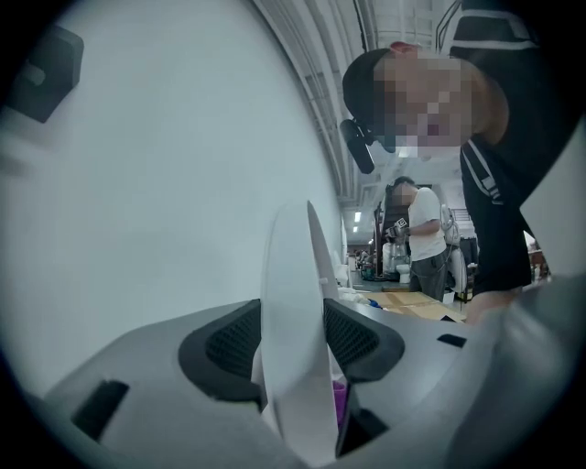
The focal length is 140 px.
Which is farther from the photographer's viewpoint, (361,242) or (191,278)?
(361,242)

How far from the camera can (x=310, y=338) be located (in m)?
0.076

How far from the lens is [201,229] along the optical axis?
291 mm

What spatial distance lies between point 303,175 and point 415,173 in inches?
114.93

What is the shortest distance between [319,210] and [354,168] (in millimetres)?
1492

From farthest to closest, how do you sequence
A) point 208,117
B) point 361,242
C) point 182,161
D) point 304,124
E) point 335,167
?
point 361,242, point 335,167, point 304,124, point 208,117, point 182,161

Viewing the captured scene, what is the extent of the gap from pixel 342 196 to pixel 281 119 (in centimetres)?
296.6

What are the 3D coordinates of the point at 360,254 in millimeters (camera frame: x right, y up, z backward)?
(2861, -806, -5516)

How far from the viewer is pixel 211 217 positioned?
0.314 metres

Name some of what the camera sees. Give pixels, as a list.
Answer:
- person (427,239)

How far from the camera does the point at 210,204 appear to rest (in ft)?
1.018

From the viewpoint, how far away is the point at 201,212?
0.953 ft

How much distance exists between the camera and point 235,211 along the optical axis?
394 mm

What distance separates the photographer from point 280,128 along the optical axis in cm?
66.4

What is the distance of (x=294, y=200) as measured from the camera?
81.8 centimetres

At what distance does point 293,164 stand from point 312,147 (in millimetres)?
710

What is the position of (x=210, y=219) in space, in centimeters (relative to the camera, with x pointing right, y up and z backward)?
(-20.5, 4.0, -31.2)
